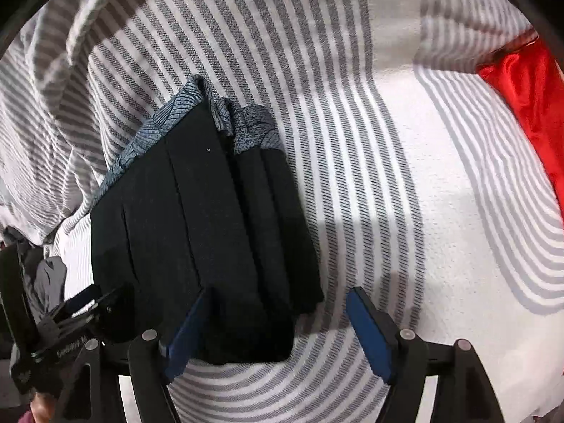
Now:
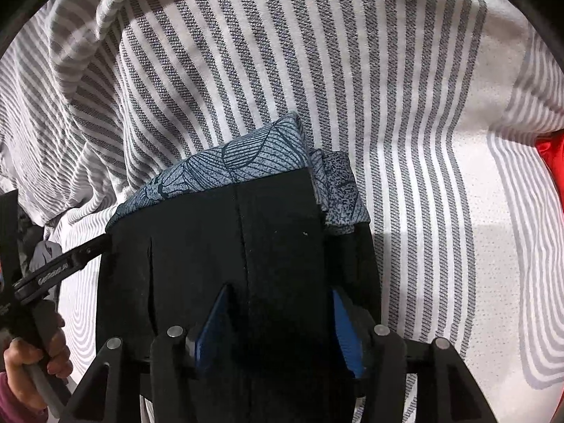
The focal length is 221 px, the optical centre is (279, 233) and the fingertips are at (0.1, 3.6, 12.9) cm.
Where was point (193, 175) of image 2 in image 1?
[137, 142]
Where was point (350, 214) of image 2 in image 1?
[259, 141]
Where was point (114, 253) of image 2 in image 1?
[98, 232]
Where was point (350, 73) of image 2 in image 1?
[254, 45]
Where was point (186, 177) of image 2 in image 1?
[134, 146]
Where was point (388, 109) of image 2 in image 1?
[297, 65]
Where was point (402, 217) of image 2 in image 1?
[328, 153]
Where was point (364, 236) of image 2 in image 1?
[275, 160]
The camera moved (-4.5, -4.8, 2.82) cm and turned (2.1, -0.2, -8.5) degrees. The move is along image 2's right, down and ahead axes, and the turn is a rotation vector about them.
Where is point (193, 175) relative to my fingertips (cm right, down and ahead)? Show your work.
Same point in image 1: (137, 142)
Lens distortion: too large to triangulate
Estimated depth ≈ 13.5 cm
Right of the camera ≈ -5.7 cm
Down from the camera ≈ -3.8 cm
Offset = (right, down, depth) − fingertips = (-5.7, -3.8, 13.5) − (0.1, 3.6, 12.9) = (-5.8, -7.4, 0.6) cm
Would closing now pinch that exact spot? no
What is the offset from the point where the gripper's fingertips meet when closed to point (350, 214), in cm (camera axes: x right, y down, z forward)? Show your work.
Same point in image 1: (259, 141)
Lens distortion: small
Without the rotation = (259, 141) rotated by (-2.1, 0.2, 8.5) degrees = (273, 149)
Disparity in x = 273 − 350 = -77 px
Pixels from centre = 273 − 279 = -6 px
Depth = (focal length × move right − pixels from centre × move ahead) ÷ disparity = (221 × (-4.5) − (-6) × 2.82) ÷ (-77) = (-994.5 − (-16.92)) ÷ (-77) = -977.58 ÷ (-77) = 12.7 cm
Right of the camera = (x − centre x) × depth ÷ focal length = (350 − 279) × 12.7 ÷ 221 = 4.1 cm
Down from the camera = (y − centre y) × depth ÷ focal length = (214 − 233) × 12.7 ÷ 221 = -1.1 cm
Offset = (right, down, depth) − fingertips = (4.1, -1.1, 12.7) − (0.1, 3.6, 12.9) = (4.0, -4.7, -0.2) cm
Would closing now pinch that exact spot? no
